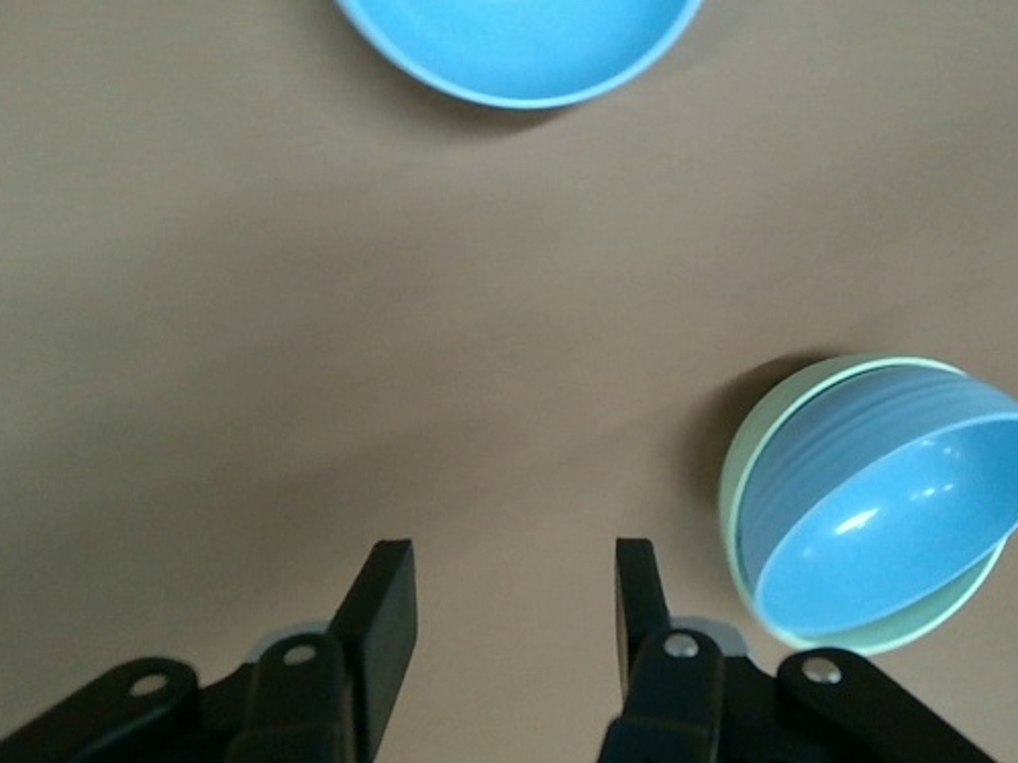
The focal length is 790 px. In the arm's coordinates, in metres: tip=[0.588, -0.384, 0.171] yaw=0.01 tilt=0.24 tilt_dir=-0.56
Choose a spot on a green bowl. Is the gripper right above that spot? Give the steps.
Green bowl: pixel (739, 478)
Spot straight below the gripper: (454, 342)
Gap right in the image ≈ 0.108 m
Gap up in the image ≈ -0.050 m
Image right, in the arm's axes = (cos(yaw), sin(yaw)) = (cos(0.01), sin(0.01)) = (1.000, 0.010)
Image up, in the arm's axes = (-sin(yaw), cos(yaw)) = (-0.010, 1.000)
Move = gap right * image right + gap up * image up = 0.108 * (1.000, 0.010) + (-0.050) * (-0.010, 1.000) = (0.108, -0.049) m
Goal = tip + move = (0.588, -0.384) + (0.108, -0.049) = (0.696, -0.433) m
Distance to move = sqrt(0.108^2 + (-0.049)^2) = 0.119 m
Lined up (within 0.02 m)? 0.119 >= 0.02, so no
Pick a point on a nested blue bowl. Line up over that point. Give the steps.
Nested blue bowl: pixel (900, 529)
Spot straight below the gripper: (454, 342)
Gap right in the image ≈ 0.191 m
Gap up in the image ≈ -0.091 m
Image right, in the arm's axes = (cos(yaw), sin(yaw)) = (cos(0.01), sin(0.01)) = (1.000, 0.010)
Image up, in the arm's axes = (-sin(yaw), cos(yaw)) = (-0.010, 1.000)
Move = gap right * image right + gap up * image up = 0.191 * (1.000, 0.010) + (-0.091) * (-0.010, 1.000) = (0.192, -0.089) m
Goal = tip + move = (0.588, -0.384) + (0.192, -0.089) = (0.780, -0.473) m
Distance to move = sqrt(0.192^2 + (-0.089)^2) = 0.212 m
Lined up already (within 0.02 m)? 0.212 >= 0.02, so no
